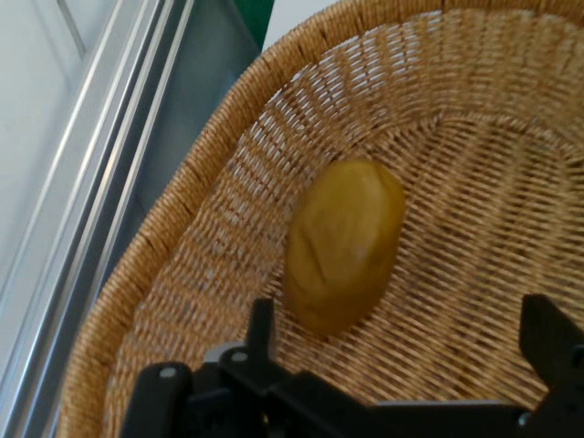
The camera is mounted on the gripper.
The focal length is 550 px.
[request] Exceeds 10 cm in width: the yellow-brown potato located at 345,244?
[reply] no
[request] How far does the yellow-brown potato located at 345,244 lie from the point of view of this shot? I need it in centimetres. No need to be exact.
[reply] I'd say 26 cm.
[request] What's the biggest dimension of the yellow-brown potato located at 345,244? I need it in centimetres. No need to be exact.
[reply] 9 cm end to end.
